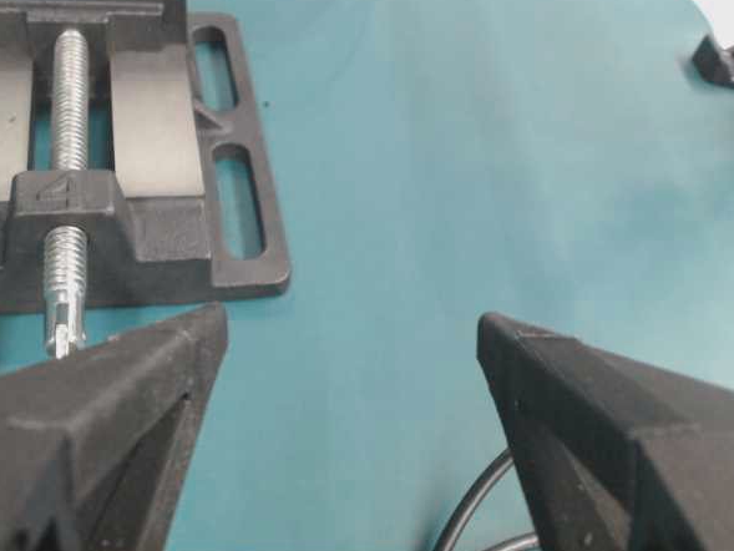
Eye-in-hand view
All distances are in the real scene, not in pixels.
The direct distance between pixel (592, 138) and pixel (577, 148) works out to 1.5 centimetres.
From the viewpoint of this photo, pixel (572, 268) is 37.0 centimetres away.
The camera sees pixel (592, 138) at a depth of 43.6 centimetres.
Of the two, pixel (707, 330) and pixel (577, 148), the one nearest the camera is pixel (707, 330).
